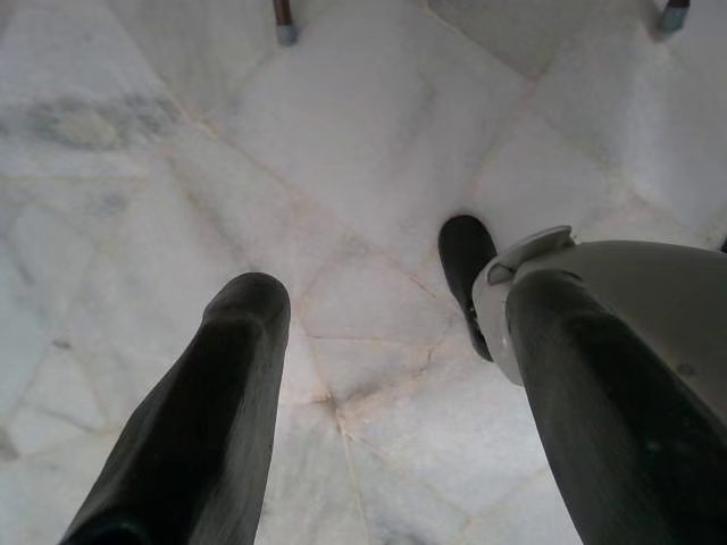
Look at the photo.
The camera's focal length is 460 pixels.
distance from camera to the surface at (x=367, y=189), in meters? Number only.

0.607

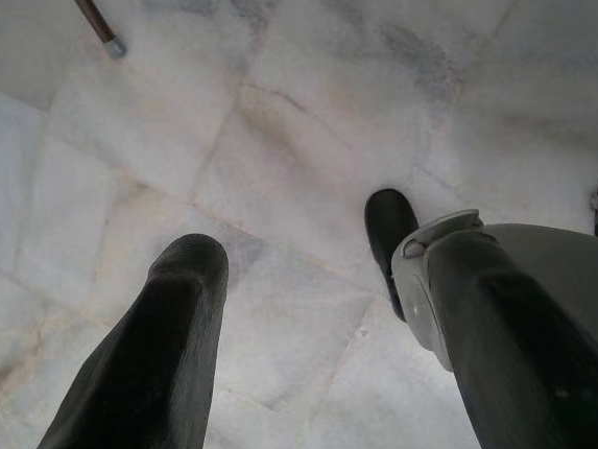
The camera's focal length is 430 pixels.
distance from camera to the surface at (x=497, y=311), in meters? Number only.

0.070

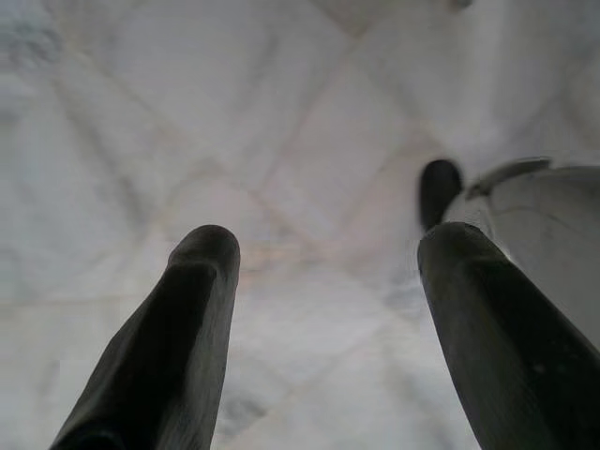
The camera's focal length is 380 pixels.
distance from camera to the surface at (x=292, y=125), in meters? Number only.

0.592

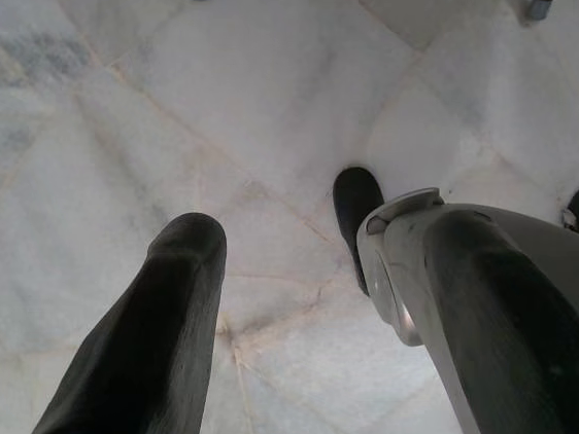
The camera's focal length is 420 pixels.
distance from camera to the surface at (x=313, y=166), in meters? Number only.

0.597

